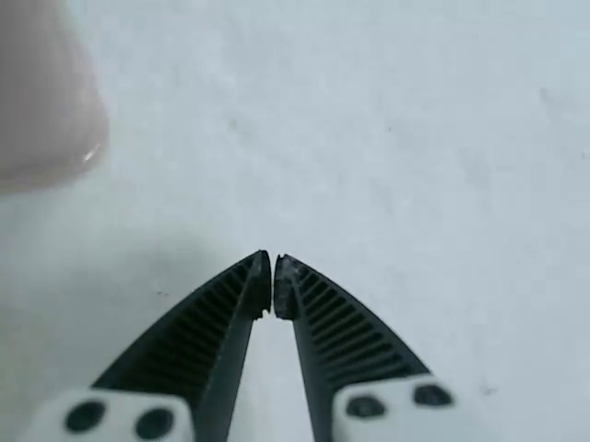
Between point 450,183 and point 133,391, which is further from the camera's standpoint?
point 450,183

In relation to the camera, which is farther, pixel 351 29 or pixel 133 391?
pixel 351 29

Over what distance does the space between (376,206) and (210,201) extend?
0.071 metres

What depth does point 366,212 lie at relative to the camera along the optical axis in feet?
0.586

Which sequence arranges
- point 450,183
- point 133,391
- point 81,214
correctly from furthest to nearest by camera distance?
1. point 450,183
2. point 81,214
3. point 133,391

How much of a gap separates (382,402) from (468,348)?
0.128m

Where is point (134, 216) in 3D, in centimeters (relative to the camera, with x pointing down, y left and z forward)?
(0.1, 5.4, 14.7)

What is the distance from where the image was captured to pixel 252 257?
0.419 feet

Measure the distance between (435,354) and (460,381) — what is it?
18mm

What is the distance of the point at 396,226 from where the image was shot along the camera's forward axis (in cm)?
18.2

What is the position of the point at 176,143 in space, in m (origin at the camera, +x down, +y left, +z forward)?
(-0.027, 0.042, 0.156)

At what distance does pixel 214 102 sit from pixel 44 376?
11.0 centimetres

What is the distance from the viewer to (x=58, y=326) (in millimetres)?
135

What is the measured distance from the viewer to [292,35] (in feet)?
0.583

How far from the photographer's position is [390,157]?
0.611 ft

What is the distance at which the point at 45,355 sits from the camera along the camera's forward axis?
5.23 inches

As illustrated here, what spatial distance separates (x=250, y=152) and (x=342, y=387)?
10.4 centimetres

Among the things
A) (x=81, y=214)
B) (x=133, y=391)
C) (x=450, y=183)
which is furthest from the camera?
(x=450, y=183)

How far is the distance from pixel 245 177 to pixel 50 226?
6.9cm

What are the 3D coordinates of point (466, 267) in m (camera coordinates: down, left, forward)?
(0.024, -0.080, 0.191)

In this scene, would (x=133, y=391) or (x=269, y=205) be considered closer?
(x=133, y=391)

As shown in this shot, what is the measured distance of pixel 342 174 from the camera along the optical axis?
177mm

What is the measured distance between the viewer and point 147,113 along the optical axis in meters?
0.154
